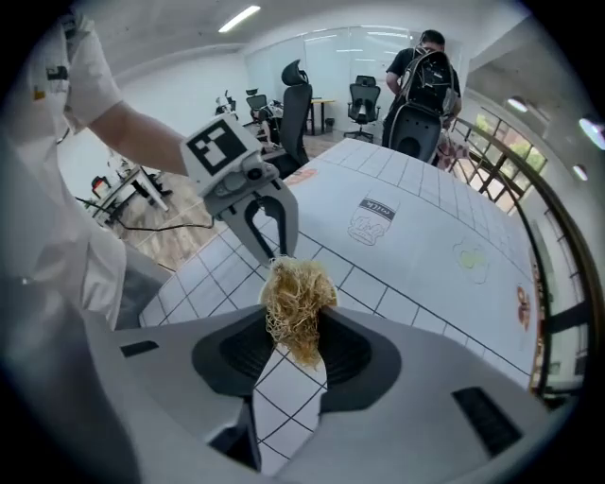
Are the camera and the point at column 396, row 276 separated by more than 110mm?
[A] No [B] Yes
B
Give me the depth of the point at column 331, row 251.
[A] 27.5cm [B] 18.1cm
A
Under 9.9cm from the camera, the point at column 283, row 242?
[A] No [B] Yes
A
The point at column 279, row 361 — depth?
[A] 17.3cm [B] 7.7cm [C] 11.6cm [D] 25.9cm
A
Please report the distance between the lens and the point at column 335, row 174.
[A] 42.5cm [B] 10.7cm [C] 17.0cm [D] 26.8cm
A
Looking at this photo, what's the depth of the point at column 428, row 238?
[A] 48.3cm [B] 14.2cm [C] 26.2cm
C
